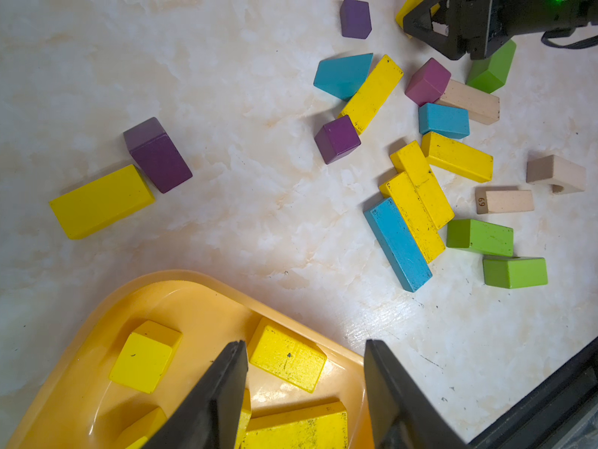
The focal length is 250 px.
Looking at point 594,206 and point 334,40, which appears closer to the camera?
point 334,40

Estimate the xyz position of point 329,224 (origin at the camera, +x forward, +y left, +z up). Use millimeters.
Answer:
(251, -30, 0)

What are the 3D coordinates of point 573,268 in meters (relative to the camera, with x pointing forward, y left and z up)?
(0.336, -0.372, -0.055)

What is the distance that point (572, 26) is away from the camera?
7.41 inches

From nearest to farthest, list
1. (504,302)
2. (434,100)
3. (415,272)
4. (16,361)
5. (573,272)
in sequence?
(16,361) < (415,272) < (434,100) < (504,302) < (573,272)

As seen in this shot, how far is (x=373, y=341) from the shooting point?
93 millimetres

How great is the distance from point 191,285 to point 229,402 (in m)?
0.15

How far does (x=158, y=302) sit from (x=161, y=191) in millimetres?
84

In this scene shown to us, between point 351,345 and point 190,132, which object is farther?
point 351,345

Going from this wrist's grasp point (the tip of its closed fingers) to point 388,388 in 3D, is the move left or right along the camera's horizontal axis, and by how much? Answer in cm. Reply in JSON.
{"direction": "right", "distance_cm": 2.4}

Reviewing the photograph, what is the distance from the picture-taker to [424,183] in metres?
0.27

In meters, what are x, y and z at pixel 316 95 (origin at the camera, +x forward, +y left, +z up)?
(0.258, -0.018, 0.126)

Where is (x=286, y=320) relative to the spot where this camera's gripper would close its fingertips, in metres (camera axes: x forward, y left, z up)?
(0.070, 0.010, -0.012)

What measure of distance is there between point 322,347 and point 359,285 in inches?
2.60

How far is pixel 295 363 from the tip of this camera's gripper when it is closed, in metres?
0.12

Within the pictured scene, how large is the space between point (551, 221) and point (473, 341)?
0.648ft

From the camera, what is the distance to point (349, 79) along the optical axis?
0.24 meters

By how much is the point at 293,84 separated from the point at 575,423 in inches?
19.65

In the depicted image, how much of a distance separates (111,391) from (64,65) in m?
0.24

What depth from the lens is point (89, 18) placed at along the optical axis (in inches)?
8.22

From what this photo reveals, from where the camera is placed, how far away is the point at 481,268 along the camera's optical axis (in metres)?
0.30

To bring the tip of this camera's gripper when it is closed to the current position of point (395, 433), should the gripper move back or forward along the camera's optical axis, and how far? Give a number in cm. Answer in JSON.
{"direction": "back", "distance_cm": 2.6}

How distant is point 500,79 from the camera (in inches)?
11.38

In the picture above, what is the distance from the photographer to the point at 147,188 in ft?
0.66

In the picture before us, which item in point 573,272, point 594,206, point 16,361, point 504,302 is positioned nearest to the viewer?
point 16,361

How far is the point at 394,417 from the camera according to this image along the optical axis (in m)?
0.07
